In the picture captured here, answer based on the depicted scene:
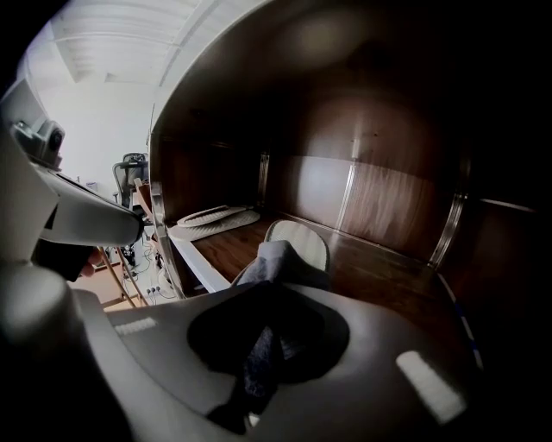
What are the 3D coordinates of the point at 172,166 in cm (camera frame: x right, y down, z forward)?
(-26.9, -13.6, 28.4)

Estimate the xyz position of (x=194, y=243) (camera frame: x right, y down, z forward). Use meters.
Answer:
(-0.162, 0.055, 0.240)

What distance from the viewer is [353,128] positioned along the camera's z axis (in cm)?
32.3

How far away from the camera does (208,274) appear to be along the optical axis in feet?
0.580

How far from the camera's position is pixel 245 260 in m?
0.223

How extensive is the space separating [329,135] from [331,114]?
7.5cm

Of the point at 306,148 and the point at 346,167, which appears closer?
the point at 346,167

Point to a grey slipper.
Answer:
(298, 246)

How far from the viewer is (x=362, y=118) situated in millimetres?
297

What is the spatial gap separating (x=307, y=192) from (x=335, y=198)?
103mm

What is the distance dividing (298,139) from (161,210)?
1.653 ft

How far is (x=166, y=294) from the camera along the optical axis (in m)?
0.772

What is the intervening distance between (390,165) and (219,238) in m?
0.502

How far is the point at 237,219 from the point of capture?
1.182 ft

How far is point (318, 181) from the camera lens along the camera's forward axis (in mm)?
431

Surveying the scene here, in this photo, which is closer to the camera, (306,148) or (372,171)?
(372,171)

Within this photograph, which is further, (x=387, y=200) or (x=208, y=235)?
(x=387, y=200)

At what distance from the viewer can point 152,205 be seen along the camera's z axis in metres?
0.264

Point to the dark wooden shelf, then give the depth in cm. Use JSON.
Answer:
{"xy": [380, 277], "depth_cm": 20.6}
